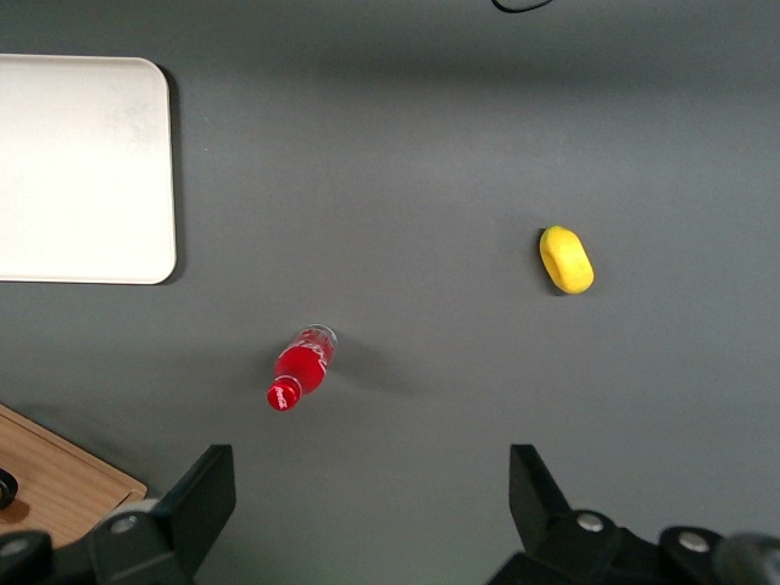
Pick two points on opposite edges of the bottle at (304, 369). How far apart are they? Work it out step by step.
True size ≈ 5.1 cm
Edge pixels: (279, 357), (322, 379)
Apparent size = √((322 - 279)² + (379 - 357)²) = 48 px
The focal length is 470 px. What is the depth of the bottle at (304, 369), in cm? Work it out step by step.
Depth = focal length · true size / apparent size = 470 · 5.1 / 48 = 49.9 cm
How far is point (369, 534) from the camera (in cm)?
65.4
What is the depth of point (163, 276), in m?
0.60
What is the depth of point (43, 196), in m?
0.58
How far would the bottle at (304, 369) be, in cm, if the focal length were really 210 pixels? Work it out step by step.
Depth = focal length · true size / apparent size = 210 · 5.1 / 48 = 22.3 cm
